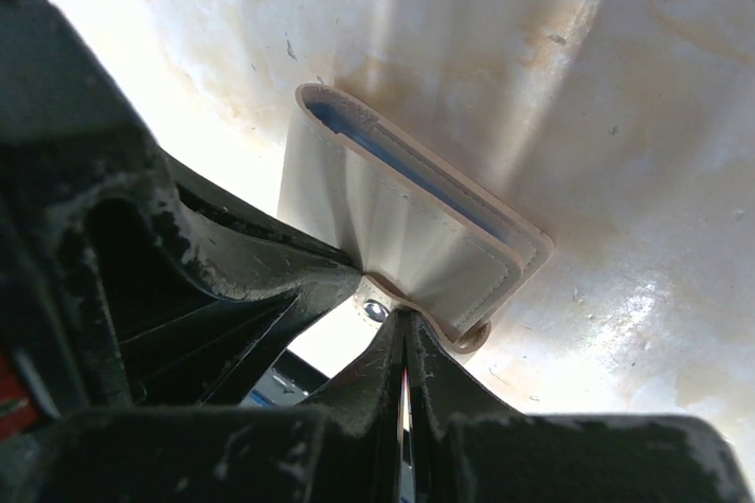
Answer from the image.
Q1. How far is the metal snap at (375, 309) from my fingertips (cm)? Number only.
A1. 1.1

